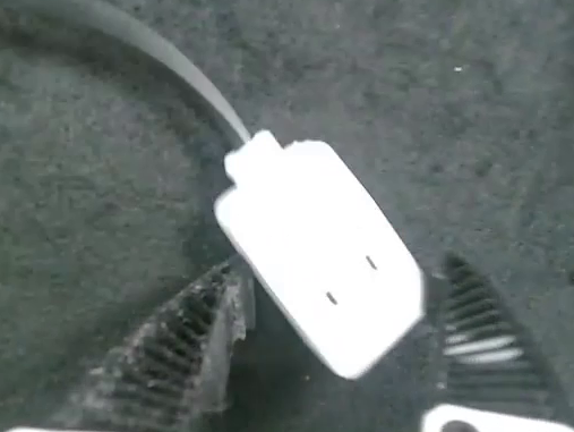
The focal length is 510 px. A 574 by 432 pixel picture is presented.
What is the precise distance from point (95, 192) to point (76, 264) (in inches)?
0.67

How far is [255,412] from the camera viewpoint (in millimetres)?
138

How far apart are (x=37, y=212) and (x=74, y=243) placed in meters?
0.010

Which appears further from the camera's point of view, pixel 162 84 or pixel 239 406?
pixel 239 406

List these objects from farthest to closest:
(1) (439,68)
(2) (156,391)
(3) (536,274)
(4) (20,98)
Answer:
1. (3) (536,274)
2. (1) (439,68)
3. (4) (20,98)
4. (2) (156,391)

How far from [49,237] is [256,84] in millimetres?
58

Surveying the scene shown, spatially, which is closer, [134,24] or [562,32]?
[134,24]

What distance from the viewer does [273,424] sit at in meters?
0.140

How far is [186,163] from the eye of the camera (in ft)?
0.395

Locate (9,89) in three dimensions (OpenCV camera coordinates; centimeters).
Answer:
(-5.8, -2.6, 10.8)

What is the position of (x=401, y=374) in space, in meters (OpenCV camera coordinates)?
(0.033, 0.045, 0.149)

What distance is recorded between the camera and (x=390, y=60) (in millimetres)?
131

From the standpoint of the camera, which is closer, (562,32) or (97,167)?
(97,167)

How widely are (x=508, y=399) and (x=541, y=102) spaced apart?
0.314 feet

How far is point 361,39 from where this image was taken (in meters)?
0.128

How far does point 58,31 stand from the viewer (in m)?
0.109

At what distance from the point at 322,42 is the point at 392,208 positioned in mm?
47

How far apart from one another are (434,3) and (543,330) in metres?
0.104

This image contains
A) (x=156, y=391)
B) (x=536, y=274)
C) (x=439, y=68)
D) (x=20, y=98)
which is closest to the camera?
(x=156, y=391)

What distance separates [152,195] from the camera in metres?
0.120

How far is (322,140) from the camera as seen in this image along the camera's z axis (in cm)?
12.9

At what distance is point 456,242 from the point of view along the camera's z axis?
0.480 ft

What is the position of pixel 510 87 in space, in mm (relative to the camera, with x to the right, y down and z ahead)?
(62, -36, 143)
